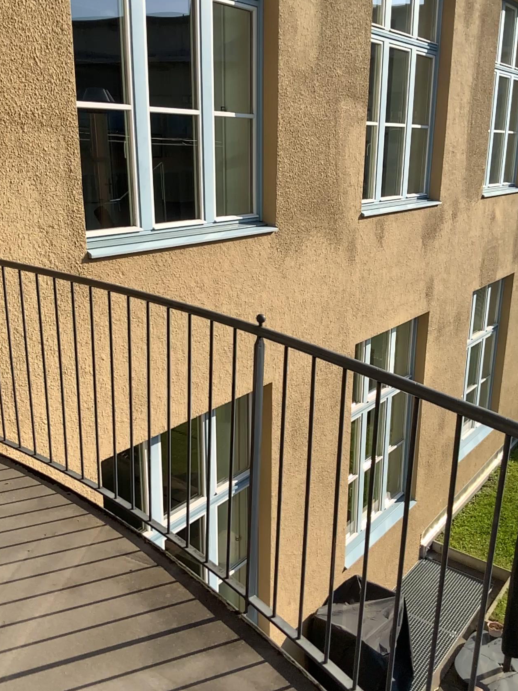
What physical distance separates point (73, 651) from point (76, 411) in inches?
77.3

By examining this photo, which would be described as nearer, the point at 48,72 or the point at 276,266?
the point at 48,72

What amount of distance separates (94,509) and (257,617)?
39.6 inches

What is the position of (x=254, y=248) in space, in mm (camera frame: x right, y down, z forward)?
(-32, -721, 4847)

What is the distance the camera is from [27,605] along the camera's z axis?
230 centimetres

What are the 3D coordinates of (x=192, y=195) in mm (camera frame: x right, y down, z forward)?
(-459, -1041, 4548)

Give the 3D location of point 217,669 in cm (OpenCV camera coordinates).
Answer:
(-13, 99, 201)

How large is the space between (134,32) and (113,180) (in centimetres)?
88

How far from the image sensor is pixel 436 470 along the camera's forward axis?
151 cm

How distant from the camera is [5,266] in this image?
11.1 feet

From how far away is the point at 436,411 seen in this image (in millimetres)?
1484

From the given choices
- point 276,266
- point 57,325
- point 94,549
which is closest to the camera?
point 94,549

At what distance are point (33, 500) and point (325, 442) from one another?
1.66m

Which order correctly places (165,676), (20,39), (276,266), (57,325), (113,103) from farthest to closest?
1. (276,266)
2. (113,103)
3. (57,325)
4. (20,39)
5. (165,676)

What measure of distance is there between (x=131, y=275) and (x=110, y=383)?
69cm

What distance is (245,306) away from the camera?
15.9 feet

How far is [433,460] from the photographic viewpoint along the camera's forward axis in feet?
4.95

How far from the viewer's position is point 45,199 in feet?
11.4

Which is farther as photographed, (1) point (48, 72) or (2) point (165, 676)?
(1) point (48, 72)

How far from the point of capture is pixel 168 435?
2.39m

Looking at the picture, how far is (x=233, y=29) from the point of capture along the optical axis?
4619 mm

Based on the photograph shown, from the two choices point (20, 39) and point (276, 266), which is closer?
point (20, 39)

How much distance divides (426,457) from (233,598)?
3.62 ft
